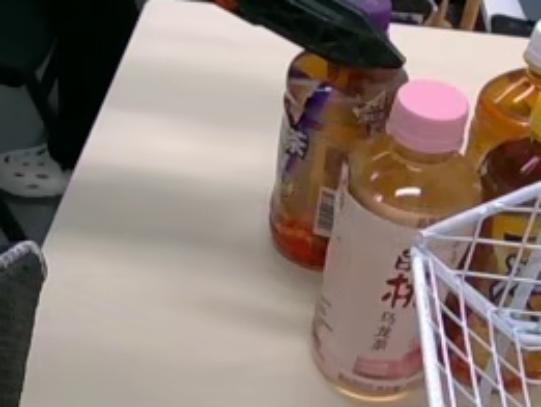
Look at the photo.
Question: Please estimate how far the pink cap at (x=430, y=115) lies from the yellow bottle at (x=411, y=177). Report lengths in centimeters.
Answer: 3 centimeters

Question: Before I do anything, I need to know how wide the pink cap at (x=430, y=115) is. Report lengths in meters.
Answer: 0.03 meters

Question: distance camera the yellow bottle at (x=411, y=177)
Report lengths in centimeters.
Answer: 34 centimeters

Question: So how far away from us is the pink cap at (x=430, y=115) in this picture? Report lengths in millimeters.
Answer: 331 millimeters

